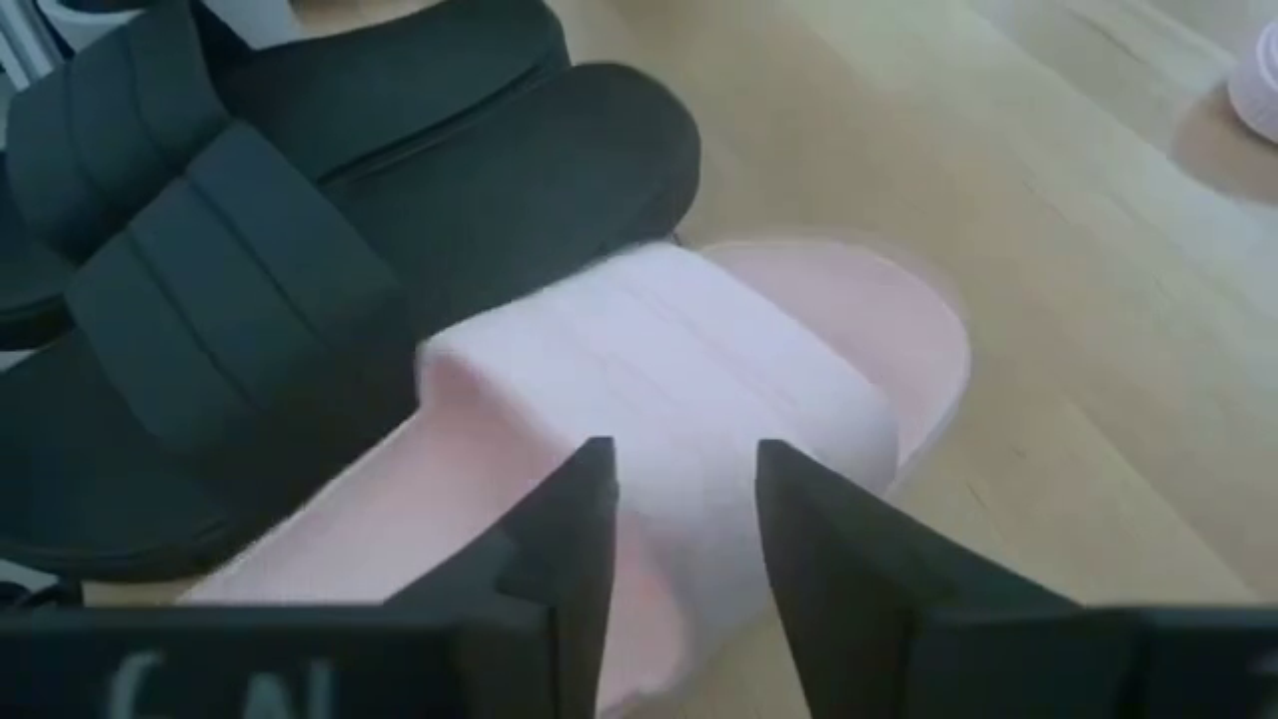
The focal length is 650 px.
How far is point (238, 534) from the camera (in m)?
0.18
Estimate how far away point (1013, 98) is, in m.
0.34
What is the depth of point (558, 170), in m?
0.21
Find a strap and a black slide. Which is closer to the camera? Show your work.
Strap: pixel (236, 302), depth ≈ 15.5 cm
Black slide: pixel (356, 96), depth ≈ 22.9 cm
Comparison: 15.5 < 22.9
Closer to the camera: strap
